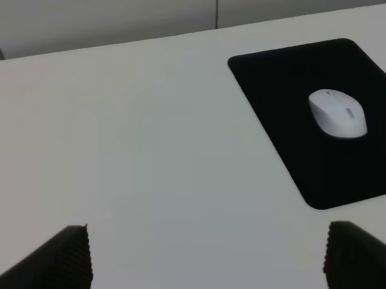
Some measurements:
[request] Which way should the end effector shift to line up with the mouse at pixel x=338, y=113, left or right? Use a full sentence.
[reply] Compared with the jaws, the mouse at pixel x=338, y=113 is off to the right.
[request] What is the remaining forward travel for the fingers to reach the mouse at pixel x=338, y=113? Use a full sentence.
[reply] Along the gripper's pointing direction, the mouse at pixel x=338, y=113 lies ahead of the fingertips by 372 mm.
